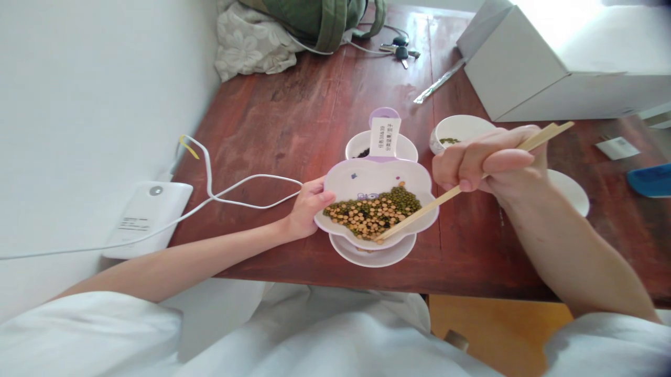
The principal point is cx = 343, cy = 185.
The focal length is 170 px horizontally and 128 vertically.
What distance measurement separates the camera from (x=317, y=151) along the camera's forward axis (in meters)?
0.33

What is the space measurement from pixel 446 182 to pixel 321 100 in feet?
1.16

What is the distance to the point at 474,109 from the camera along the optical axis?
1.254 feet

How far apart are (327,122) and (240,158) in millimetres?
197

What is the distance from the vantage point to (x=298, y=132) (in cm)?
33.6

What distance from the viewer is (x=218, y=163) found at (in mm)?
306

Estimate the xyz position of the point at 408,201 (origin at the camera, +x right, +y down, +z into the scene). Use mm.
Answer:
(86, 29, 221)

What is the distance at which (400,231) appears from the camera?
202 millimetres

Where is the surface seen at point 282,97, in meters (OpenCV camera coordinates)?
(-0.133, -0.253, 0.360)

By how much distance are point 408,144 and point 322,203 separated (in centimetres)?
20.7

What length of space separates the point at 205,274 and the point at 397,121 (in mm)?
348

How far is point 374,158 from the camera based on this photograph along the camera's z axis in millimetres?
175

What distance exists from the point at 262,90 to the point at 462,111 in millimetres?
454

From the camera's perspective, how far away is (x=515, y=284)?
10.63 inches

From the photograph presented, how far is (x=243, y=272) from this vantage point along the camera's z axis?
10.01 inches

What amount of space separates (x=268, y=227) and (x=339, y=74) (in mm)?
471

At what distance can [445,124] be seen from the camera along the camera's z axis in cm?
29.0

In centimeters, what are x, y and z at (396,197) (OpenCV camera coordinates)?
(7.0, 2.1, 22.0)
